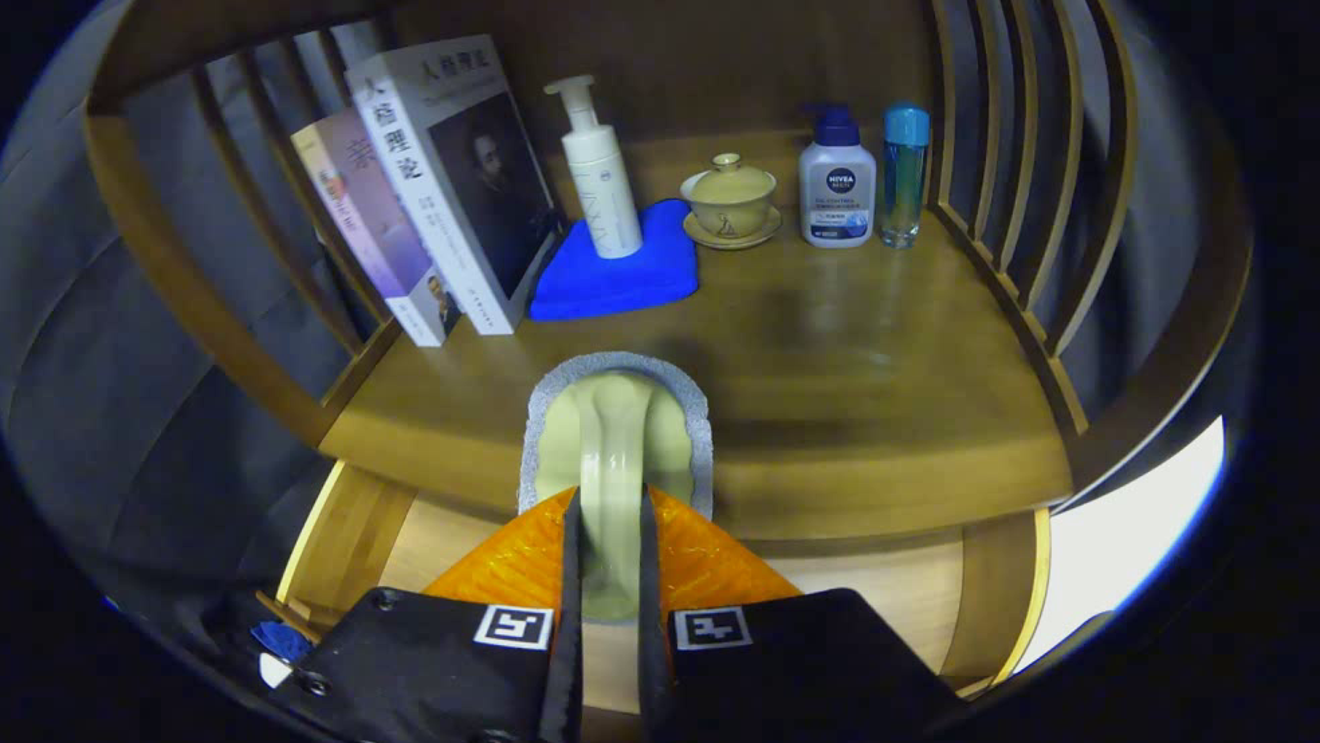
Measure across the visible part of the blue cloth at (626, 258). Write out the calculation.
Physical span ≈ 13.4 cm
Endpoints: (540, 274), (694, 247)
Span in pixels = sqrt((694 - 540)^2 + (274 - 247)^2) = 156 px
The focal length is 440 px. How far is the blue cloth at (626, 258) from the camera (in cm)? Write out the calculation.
Distance = focal length * physical span / span in pixels = 440 * 13.4 / 156 = 37.8 cm
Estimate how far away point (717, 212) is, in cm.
34.9
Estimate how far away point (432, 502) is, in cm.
37.5
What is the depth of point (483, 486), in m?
0.242
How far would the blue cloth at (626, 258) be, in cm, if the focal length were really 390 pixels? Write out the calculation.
Distance = focal length * physical span / span in pixels = 390 * 13.4 / 156 = 33.5 cm
